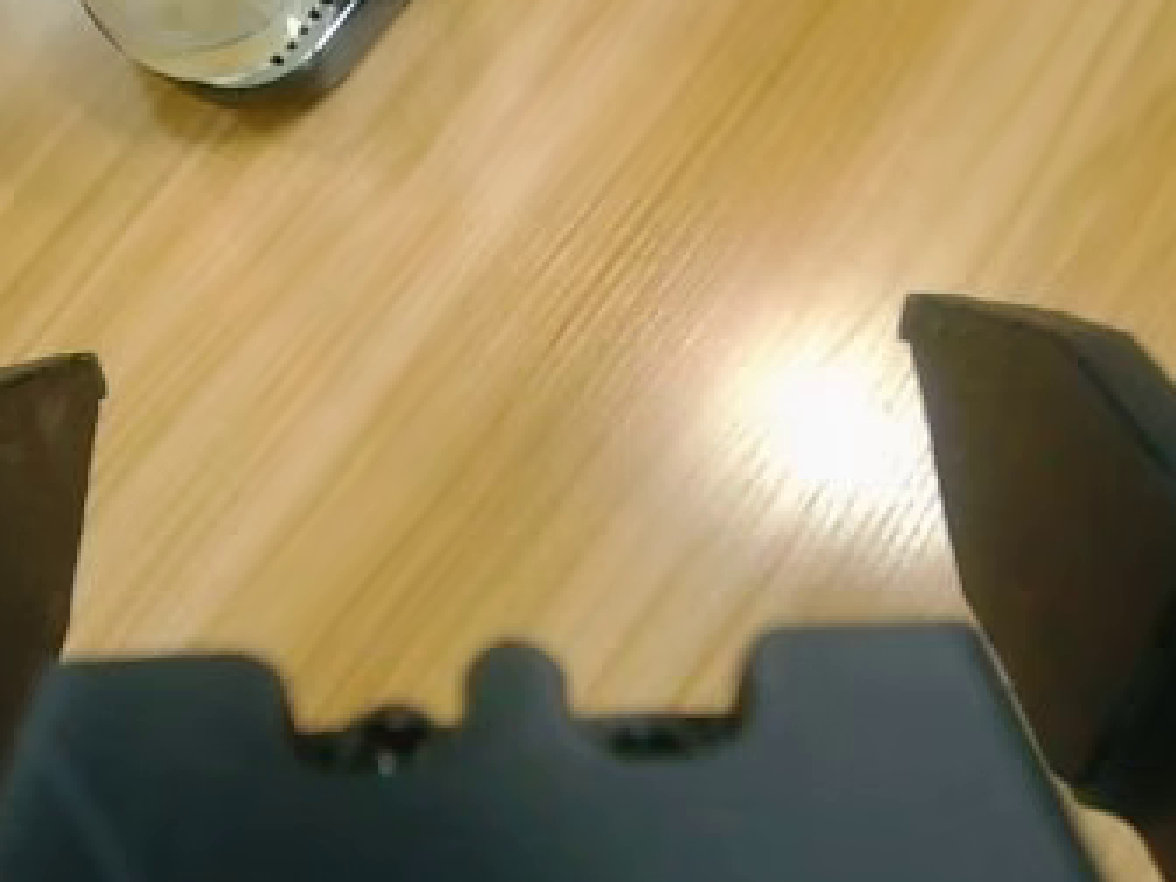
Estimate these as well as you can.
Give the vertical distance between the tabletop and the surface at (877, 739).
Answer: 23.6cm
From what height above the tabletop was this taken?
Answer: 29.0cm
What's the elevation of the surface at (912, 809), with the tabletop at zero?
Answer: 23.8cm
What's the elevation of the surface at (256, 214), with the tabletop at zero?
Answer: 0.0cm
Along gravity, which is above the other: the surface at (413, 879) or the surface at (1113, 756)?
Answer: the surface at (413, 879)
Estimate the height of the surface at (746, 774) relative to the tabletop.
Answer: 23.7cm
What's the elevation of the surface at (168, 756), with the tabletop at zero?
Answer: 23.5cm
